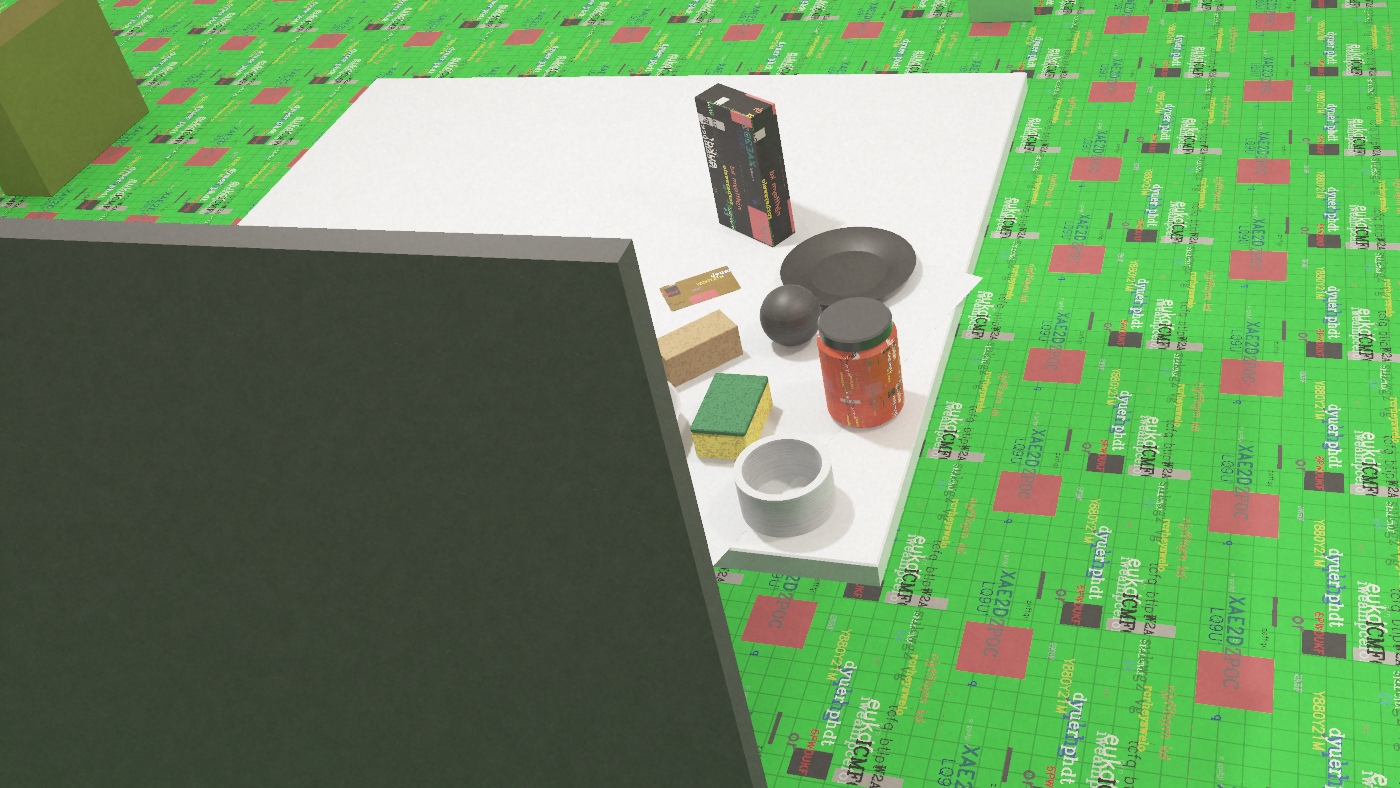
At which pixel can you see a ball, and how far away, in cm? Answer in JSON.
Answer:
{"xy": [790, 315], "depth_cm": 149.2}

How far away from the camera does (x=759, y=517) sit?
4.306ft

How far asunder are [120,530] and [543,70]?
2.99 metres

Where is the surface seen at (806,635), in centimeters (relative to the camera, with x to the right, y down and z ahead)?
(16.0, 36.4, 213.7)

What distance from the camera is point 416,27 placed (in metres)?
4.18

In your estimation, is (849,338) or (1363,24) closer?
(849,338)

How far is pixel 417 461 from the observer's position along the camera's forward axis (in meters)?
0.81

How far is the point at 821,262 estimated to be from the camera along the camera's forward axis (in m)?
1.64

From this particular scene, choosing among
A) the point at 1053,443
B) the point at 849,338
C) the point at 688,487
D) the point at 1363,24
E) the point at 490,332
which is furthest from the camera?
the point at 1363,24

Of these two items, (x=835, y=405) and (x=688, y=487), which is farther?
(x=835, y=405)

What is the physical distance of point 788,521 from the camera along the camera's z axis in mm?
1305

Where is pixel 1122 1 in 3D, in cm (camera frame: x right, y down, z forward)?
(104.8, -97.4, 352.0)

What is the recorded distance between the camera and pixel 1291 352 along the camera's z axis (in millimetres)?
2428

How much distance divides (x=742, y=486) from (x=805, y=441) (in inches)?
3.14

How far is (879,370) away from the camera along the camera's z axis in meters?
1.37

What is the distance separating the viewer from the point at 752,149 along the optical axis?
1.61m

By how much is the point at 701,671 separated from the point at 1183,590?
1.41 meters

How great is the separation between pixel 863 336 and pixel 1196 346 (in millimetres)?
1343

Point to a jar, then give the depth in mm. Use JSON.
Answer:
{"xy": [860, 362], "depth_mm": 1355}
